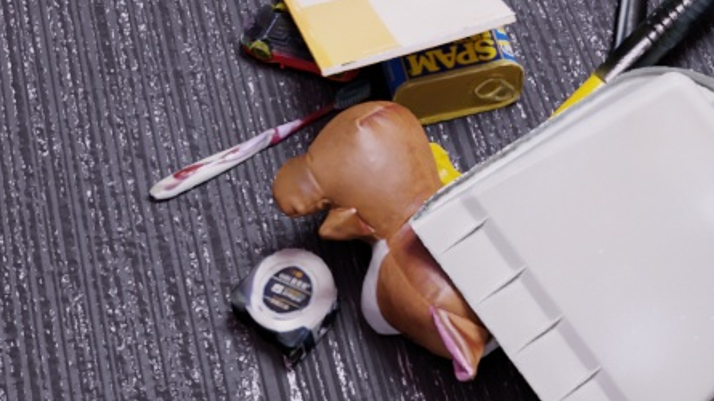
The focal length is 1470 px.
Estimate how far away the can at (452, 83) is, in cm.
112.9
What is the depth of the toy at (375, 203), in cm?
100.2
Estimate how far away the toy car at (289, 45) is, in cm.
115.3
